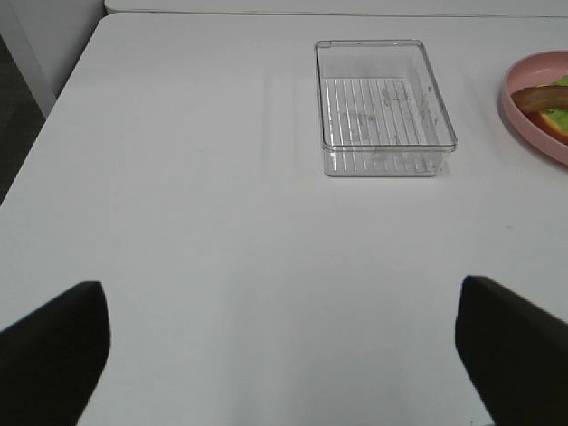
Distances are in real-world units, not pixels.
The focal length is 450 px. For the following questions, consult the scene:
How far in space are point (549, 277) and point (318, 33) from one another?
0.442m

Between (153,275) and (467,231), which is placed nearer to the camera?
(153,275)

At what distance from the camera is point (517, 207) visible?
451mm

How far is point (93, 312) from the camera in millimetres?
112

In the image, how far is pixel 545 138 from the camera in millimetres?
477

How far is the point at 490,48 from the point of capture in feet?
2.049

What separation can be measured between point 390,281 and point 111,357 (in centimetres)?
23.7

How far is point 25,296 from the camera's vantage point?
0.387 metres

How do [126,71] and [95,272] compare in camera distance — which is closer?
[95,272]

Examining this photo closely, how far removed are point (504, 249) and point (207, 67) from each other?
42.2 centimetres

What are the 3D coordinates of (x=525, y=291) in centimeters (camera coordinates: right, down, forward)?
(20.8, 6.8, 39.3)

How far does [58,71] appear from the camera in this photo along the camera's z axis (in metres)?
0.592

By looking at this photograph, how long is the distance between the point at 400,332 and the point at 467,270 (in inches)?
3.57

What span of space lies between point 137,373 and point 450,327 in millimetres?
251

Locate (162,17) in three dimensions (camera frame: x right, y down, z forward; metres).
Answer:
(-0.186, -0.299, 0.675)

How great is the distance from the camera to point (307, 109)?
54.4 cm

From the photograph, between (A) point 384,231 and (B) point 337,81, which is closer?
(A) point 384,231

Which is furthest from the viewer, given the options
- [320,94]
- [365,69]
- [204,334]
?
[365,69]

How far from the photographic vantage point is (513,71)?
1.803 ft

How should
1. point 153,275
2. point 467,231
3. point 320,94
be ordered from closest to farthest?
point 153,275, point 467,231, point 320,94

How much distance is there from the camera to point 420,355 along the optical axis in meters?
0.357

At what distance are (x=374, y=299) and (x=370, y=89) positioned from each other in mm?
296

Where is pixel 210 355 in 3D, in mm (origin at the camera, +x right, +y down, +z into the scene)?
(-58, 111, 357)
